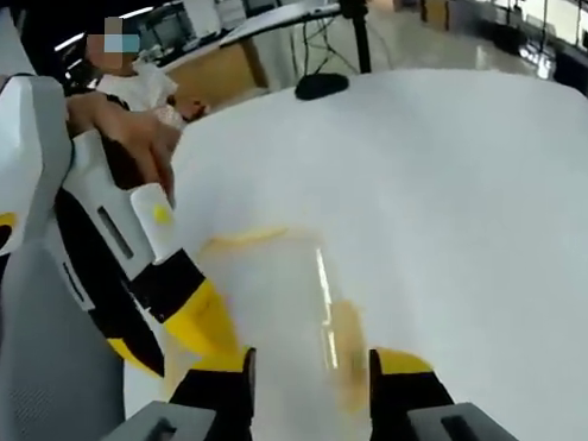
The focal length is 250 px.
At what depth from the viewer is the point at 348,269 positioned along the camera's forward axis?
21.0 cm

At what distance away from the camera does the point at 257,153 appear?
34.7cm

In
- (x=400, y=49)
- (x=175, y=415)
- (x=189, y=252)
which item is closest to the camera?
(x=175, y=415)

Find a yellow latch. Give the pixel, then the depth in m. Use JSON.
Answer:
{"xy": [345, 348], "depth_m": 0.171}

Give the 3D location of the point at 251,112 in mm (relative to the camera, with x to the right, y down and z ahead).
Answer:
(-81, -204, 438)

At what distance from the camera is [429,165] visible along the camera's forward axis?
25.5 centimetres

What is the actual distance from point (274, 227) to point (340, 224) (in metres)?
0.067

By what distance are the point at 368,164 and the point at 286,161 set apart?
104 millimetres

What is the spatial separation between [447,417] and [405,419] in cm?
1.2

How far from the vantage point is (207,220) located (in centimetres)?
29.5

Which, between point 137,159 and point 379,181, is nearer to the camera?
point 137,159

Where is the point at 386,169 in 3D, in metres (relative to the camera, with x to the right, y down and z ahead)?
(0.103, -0.059, 0.267)

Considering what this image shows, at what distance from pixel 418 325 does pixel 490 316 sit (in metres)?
0.065

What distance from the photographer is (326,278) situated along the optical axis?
0.690 ft

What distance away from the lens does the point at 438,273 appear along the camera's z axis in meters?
0.183

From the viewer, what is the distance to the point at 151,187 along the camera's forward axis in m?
0.091

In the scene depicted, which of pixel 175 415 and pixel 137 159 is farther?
pixel 137 159

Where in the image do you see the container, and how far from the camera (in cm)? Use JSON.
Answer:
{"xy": [273, 342], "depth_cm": 18.9}

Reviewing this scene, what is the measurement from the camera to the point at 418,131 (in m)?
0.295
